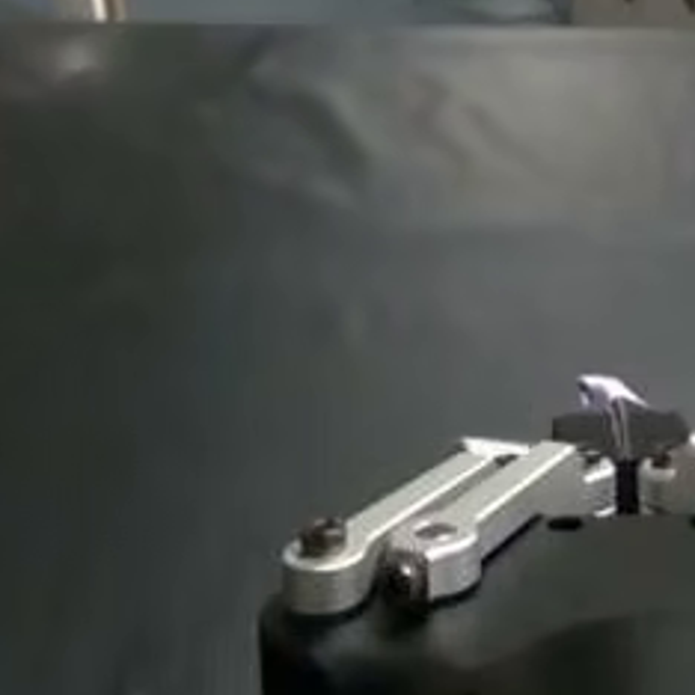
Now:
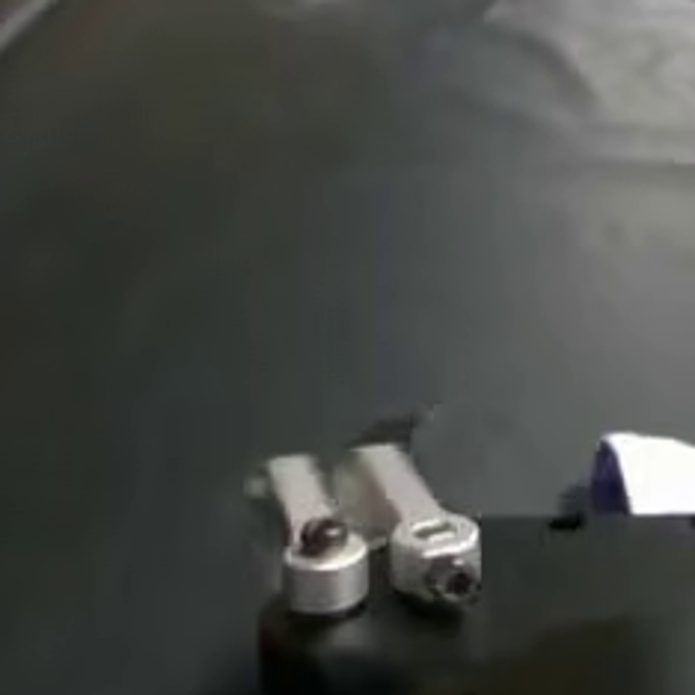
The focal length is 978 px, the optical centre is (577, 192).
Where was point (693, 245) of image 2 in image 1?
[468, 314]
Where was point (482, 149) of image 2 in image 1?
[252, 233]
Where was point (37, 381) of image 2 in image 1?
out of view
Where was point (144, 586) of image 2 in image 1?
out of view
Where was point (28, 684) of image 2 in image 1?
out of view
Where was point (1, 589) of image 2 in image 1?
out of view
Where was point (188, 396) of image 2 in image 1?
out of view
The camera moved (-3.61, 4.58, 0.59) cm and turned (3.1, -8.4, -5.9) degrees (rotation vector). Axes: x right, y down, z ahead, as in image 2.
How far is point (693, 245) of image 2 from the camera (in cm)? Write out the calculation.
In image 1: (468, 314)
Lens distortion: small
Corrected for the turn = (468, 314) rotated by (-3.1, 8.4, 5.9) degrees = (597, 363)
Disparity in y = 363 − 245 = 118 px
Pixels from centre = 363 − 192 = 171 px
Depth = (focal length × move down − pixels from centre × move ahead) ÷ disparity = (978 × 4.58 − 171 × 0.59) ÷ 118 = (4479.24 − 100.89) ÷ 118 = 4378.35 ÷ 118 = 37.1 cm
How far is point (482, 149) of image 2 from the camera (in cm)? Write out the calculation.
In image 1: (252, 233)
Lens distortion: small
Corrected for the turn = (252, 233) rotated by (-3.1, 8.4, 5.9) degrees = (399, 258)
Disparity in y = 258 − 149 = 109 px
Pixels from centre = 258 − 192 = 66 px
Depth = (focal length × move down − pixels from centre × move ahead) ÷ disparity = (978 × 4.58 − 66 × 0.59) ÷ 109 = (4479.24 − 38.94) ÷ 109 = 4440.3 ÷ 109 = 40.7 cm
